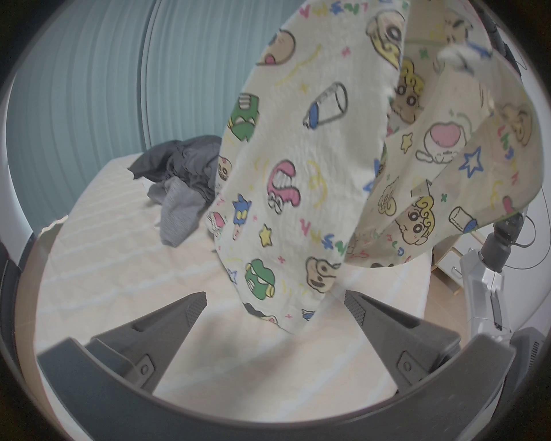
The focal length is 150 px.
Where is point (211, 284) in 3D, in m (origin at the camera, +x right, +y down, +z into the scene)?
(-0.097, 0.098, 0.206)

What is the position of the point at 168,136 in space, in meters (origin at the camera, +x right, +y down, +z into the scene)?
(-0.912, -0.722, 1.003)

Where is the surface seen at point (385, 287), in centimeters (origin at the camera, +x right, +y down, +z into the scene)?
(21.7, 13.1, 23.4)

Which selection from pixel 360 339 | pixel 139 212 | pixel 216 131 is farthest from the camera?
pixel 216 131

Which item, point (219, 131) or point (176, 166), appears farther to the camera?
point (219, 131)

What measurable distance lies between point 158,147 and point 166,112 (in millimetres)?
1105

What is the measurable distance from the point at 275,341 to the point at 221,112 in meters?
1.620

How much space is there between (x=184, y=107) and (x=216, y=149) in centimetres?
120.8

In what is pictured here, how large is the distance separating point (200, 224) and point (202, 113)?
4.300 feet

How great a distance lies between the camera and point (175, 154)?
0.276 metres

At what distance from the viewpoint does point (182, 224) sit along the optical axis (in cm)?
26.0

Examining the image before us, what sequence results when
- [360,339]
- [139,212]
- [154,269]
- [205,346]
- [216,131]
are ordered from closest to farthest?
[205,346] → [360,339] → [154,269] → [139,212] → [216,131]

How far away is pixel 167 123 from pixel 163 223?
127.3 cm

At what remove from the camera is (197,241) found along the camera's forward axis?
0.270 metres

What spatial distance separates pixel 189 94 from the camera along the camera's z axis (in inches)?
35.22

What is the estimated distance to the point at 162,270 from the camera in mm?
205

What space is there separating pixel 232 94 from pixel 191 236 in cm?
149.4

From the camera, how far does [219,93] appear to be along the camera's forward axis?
1037 millimetres

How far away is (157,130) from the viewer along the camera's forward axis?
0.915m

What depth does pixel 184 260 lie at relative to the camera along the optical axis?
0.756 ft

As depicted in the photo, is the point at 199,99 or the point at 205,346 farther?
the point at 199,99

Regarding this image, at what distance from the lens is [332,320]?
182 millimetres

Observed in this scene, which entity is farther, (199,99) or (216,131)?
(216,131)
